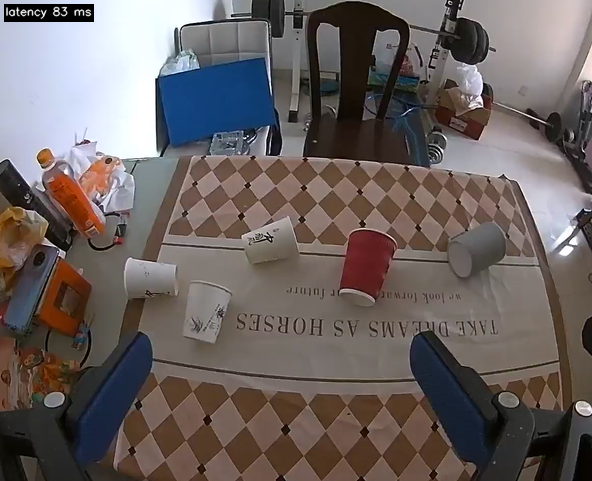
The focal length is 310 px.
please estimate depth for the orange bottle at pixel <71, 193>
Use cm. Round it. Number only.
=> 48
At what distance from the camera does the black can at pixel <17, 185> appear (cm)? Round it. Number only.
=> 40
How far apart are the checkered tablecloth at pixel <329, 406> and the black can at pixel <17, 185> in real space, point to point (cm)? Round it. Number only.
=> 67
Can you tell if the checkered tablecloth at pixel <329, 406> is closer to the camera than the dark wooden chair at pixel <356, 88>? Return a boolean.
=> true
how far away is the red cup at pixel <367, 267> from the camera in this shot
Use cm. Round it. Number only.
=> 49
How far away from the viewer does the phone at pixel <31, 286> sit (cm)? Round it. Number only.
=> 38
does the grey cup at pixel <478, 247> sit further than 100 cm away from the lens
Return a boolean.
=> false
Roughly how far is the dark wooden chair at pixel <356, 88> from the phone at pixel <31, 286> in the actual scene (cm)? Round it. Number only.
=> 132
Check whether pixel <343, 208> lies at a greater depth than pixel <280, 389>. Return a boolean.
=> true
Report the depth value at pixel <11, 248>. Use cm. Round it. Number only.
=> 39
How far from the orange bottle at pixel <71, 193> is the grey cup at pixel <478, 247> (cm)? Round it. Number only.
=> 76
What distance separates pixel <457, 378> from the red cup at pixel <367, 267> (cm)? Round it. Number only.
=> 42
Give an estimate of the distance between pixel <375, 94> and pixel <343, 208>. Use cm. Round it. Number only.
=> 155
